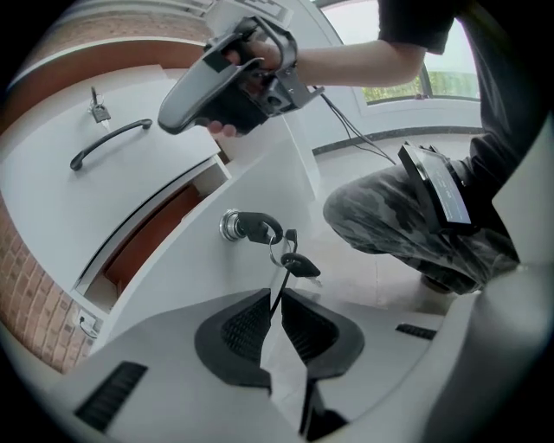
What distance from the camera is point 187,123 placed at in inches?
3.16

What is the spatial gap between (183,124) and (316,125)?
1785 mm

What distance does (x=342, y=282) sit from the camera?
0.406 m

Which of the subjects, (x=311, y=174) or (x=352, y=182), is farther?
(x=311, y=174)

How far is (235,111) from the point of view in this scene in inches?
4.12

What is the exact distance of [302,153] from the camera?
86.3 cm

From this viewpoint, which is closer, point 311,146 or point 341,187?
point 341,187

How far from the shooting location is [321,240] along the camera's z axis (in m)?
0.586

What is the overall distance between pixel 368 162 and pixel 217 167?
1.190 metres

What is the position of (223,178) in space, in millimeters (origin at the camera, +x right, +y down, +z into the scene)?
(-114, -97, 267)

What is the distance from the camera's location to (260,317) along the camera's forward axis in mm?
82

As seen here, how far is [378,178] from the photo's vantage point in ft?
0.607

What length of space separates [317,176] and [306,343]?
1071mm

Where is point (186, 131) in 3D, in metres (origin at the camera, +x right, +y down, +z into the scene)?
(-0.149, -0.151, 0.166)

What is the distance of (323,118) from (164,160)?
5.778 feet

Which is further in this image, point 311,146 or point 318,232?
point 311,146

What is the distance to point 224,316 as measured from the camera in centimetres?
6.0
